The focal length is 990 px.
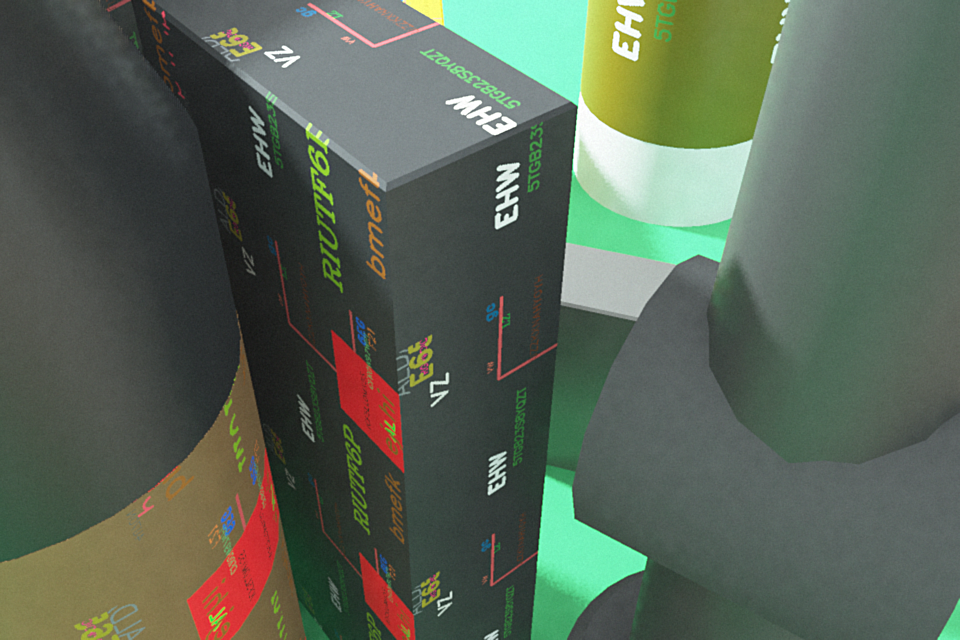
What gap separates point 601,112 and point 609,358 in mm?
160

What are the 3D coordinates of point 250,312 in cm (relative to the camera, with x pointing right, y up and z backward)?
(-4.9, 0.2, -21.0)

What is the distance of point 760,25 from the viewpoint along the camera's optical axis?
1.225 ft

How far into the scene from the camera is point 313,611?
0.943 ft

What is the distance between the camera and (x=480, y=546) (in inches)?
8.48

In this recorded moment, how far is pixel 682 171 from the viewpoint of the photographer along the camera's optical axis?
16.33 inches

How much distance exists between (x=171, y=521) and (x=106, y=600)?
15 mm

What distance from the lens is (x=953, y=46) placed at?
11.4cm

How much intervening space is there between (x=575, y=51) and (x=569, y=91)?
4.4cm

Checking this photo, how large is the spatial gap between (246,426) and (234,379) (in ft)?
0.038

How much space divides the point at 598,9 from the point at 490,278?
265 mm

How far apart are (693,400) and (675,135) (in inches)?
10.26

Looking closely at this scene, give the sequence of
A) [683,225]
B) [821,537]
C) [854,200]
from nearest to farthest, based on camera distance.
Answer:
[854,200], [821,537], [683,225]

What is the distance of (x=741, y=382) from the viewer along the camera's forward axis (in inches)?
6.16

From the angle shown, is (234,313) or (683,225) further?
(683,225)

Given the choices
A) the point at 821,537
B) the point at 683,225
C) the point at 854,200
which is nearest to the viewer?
the point at 854,200

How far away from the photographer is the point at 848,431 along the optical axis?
5.88 inches

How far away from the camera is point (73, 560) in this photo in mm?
138

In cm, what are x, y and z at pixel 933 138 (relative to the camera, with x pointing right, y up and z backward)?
(5.5, 2.2, -12.1)

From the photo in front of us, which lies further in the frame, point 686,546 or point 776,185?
point 686,546

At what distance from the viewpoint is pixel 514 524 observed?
8.68 inches

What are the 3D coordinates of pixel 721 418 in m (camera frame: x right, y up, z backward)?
(0.039, -0.016, -0.160)
